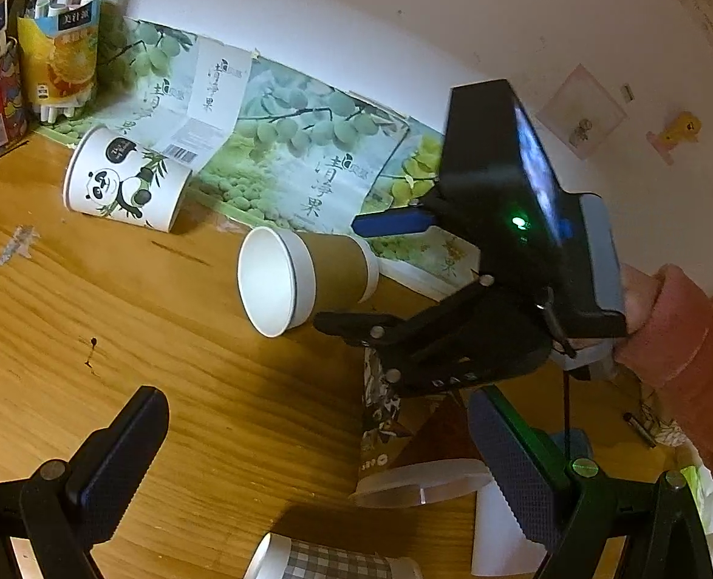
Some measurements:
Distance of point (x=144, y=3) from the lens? 23.6 centimetres.
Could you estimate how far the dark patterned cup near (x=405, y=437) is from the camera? 18.9 centimetres.
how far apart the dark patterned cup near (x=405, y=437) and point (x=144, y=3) 42.2 centimetres.
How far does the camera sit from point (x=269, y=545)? 15.1 centimetres.
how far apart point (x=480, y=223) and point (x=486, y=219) 0.3 centimetres.
